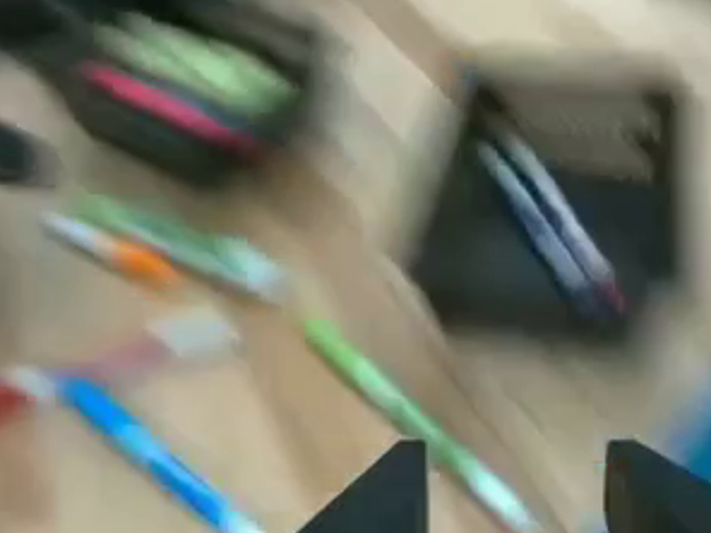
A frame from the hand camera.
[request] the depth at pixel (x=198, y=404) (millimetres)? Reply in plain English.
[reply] Relative to the camera, pixel (x=198, y=404) sits at a depth of 332 mm.
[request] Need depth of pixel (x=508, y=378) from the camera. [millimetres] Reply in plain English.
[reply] Pixel (x=508, y=378) lies at roughly 319 mm from the camera.
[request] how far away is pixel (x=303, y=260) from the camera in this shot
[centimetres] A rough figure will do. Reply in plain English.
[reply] Along the camera's viewing axis, pixel (x=303, y=260) is 39 cm out.
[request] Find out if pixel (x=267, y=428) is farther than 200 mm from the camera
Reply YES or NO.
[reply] YES
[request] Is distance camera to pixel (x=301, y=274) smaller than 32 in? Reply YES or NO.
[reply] YES
